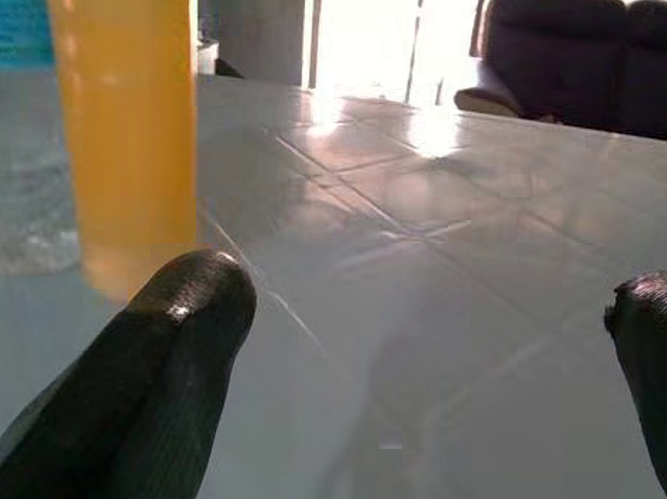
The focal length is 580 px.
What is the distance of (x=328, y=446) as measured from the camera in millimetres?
177

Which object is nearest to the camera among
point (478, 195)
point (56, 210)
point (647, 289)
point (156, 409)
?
point (156, 409)

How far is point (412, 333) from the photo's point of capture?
0.238 meters

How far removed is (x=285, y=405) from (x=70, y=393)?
135mm

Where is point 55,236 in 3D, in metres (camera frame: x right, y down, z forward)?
(-0.115, -0.005, 0.248)

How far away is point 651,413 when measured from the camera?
84 millimetres

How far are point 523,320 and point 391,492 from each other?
0.122m

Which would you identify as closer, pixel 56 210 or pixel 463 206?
pixel 56 210

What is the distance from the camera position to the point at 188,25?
8.28 inches

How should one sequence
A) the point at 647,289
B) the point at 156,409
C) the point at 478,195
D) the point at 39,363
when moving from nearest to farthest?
1. the point at 156,409
2. the point at 647,289
3. the point at 39,363
4. the point at 478,195

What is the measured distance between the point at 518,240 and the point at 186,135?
208mm

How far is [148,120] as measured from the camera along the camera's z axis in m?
0.214

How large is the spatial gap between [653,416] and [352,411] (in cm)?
12.0

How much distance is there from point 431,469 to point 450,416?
0.085ft

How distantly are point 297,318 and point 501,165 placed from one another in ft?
1.021

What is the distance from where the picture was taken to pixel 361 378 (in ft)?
0.681

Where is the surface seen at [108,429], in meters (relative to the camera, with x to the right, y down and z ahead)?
(-0.023, 0.018, 0.060)

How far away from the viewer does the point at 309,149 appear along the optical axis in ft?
1.519

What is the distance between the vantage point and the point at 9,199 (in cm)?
23.3

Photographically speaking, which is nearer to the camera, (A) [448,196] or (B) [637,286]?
(B) [637,286]

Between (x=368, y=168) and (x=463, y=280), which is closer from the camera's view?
(x=463, y=280)

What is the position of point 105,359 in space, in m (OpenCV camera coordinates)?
(-0.026, 0.013, 0.067)

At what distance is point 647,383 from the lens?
0.279 ft
